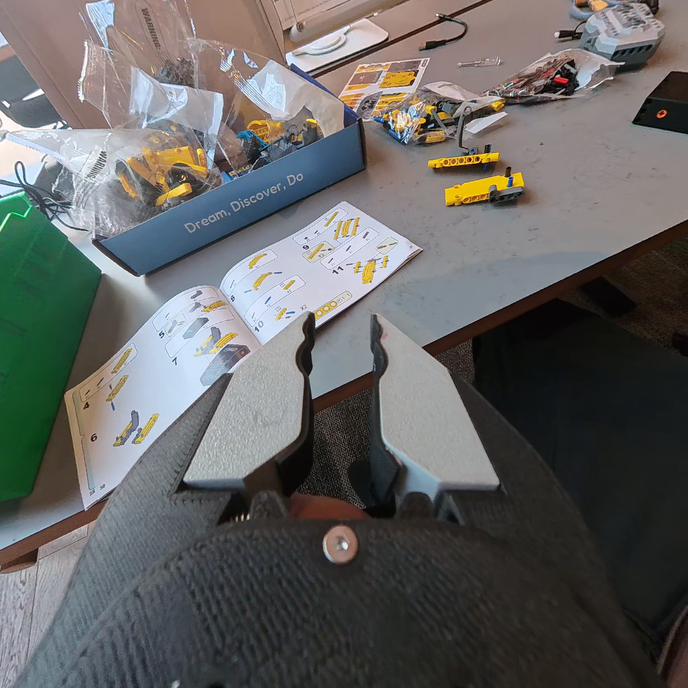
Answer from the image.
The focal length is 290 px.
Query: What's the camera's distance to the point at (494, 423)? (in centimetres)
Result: around 7.7 centimetres
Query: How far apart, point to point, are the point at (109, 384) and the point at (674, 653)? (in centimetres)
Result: around 47.8 centimetres
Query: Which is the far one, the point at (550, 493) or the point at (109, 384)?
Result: the point at (109, 384)
